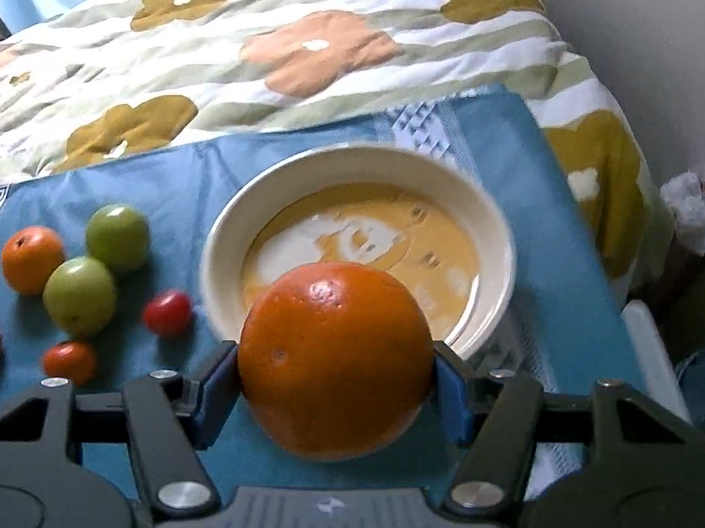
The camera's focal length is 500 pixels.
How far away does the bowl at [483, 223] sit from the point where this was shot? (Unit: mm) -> 327 mm
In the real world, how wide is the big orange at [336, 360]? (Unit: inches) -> 2.0 in
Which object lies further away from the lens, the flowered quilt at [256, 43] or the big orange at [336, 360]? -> The flowered quilt
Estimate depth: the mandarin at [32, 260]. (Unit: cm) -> 33.7 cm
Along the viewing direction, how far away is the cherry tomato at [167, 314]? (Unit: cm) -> 31.0 cm
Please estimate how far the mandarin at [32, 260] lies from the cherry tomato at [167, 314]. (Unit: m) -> 0.131 m
